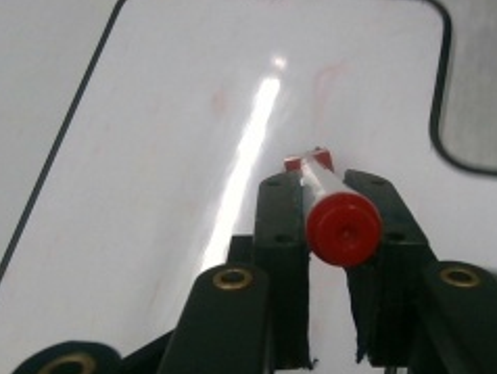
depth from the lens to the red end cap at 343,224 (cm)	8.2
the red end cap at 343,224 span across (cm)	1.3
